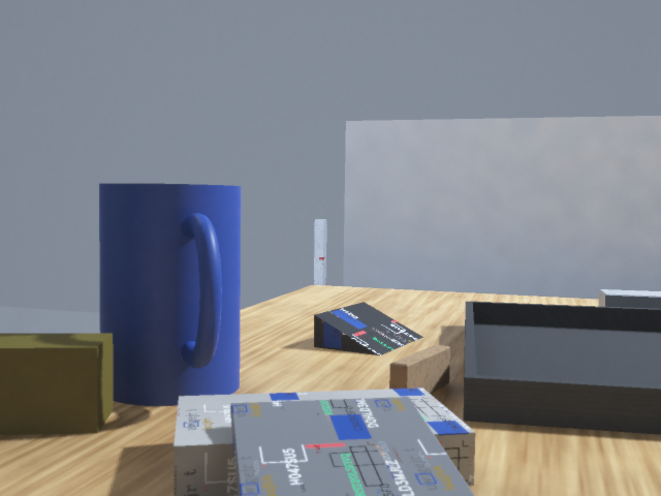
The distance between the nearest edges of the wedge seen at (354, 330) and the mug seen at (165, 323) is 98 mm.
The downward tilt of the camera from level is 4°.
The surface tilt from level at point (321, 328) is 89°.
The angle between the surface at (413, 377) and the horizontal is 90°.
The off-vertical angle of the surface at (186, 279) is 0°.
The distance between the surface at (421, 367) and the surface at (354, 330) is 136 mm.
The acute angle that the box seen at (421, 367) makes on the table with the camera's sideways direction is 59°.
